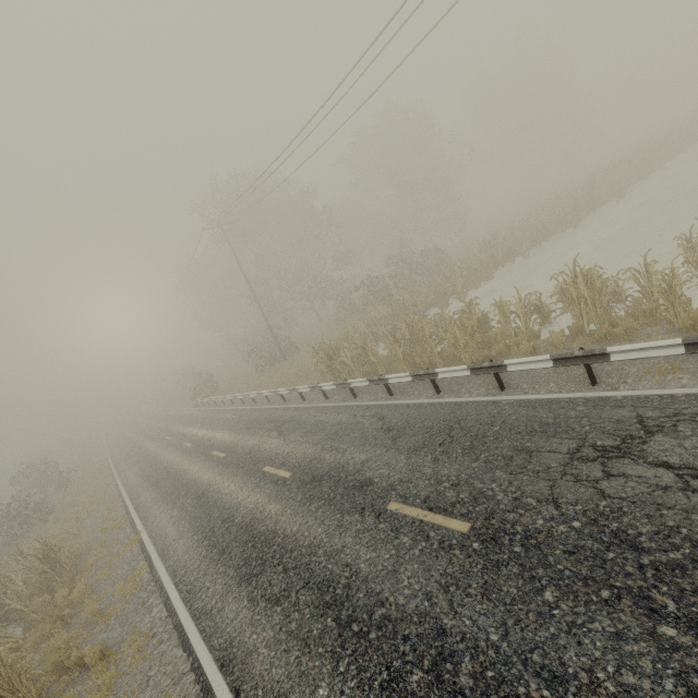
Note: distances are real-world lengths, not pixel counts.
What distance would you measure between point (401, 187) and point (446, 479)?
3329cm

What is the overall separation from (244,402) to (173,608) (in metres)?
16.0

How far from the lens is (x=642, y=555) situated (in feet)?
12.7

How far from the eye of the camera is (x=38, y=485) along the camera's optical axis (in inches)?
1037

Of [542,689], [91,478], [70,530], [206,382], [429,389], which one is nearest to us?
[542,689]

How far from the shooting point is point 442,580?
4.80 m

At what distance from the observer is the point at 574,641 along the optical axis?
3.51m

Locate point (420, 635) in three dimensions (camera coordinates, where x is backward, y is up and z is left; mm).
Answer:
(-4328, -3550, -886)

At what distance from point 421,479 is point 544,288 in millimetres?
13178

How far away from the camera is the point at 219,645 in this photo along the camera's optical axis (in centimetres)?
591

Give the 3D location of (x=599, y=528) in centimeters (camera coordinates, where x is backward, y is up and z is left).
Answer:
(-436, -224, -313)

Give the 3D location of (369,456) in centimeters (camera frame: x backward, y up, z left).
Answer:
(-869, -267, -50)

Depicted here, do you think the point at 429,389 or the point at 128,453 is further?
the point at 128,453

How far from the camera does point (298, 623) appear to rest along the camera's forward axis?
5434 millimetres

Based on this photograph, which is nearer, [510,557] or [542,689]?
[542,689]

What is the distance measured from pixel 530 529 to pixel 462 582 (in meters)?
1.18

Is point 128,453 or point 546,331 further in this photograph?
point 128,453

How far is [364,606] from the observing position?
507 cm

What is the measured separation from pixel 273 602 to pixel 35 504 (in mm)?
23099

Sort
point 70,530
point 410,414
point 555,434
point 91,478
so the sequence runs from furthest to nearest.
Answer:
point 91,478, point 70,530, point 410,414, point 555,434
